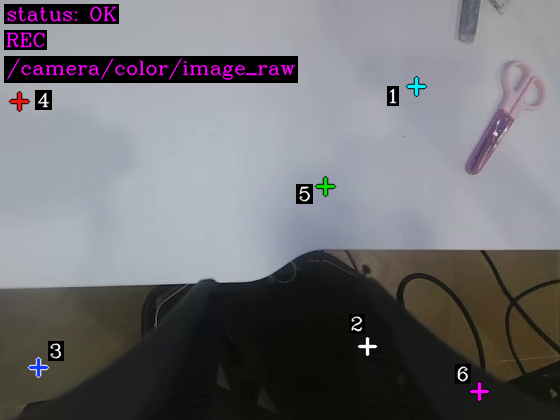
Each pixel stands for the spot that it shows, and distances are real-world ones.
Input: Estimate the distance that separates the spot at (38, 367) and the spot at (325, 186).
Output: Best guess: 102.5 cm.
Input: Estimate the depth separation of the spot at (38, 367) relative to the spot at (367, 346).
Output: 95.0 cm behind.
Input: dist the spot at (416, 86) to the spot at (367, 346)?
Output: About 33.0 cm, straight-line.
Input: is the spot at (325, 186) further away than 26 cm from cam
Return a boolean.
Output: true
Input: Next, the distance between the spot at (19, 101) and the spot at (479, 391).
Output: Roughly 32.0 cm in a straight line.
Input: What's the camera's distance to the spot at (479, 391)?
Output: The spot at (479, 391) sits about 6.8 cm away.
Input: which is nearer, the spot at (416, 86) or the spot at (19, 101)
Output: The spot at (19, 101) is nearer.
